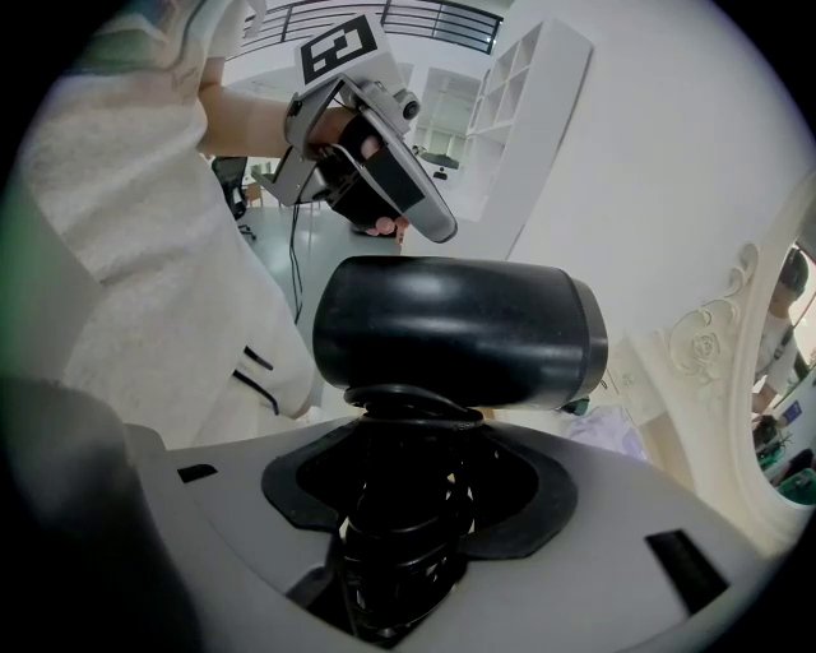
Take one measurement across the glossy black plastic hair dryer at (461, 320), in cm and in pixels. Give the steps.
True size ≈ 6.8 cm
Opposite edges: (455, 403), (466, 259)
Size in pixels = √((466 − 455)² + (403 − 259)²) = 144 px
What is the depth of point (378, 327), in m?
0.081
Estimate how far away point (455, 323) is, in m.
0.077
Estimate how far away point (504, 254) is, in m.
1.041
